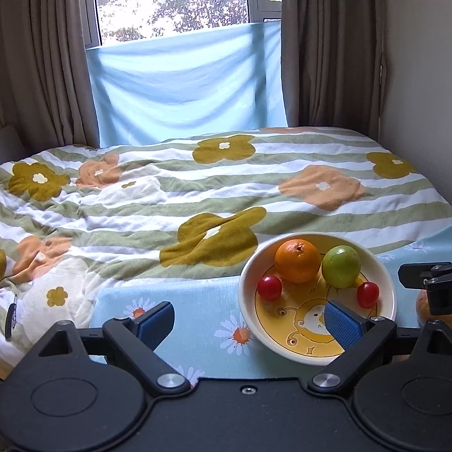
Do you think the big orange at column 297, row 259 is narrow enough for the gripper fingers if they open to 15 centimetres?
Answer:
Yes
The big orange at column 297, row 259 needs to end up where the bowl at column 285, row 324 is; how far left/right, up/down and forward/back should it go by the camera's axes? Use centimetres.
Answer:
1.6 centimetres to the left, 7.9 centimetres down, 1.7 centimetres back
Relative to the green apple at column 340, row 264, how far left/right, up/down and forward/back is the bowl at column 285, row 324, using the camera's directions? Use centimetres.
Answer:
7.0 centimetres to the left, 7.3 centimetres down, 0.7 centimetres back
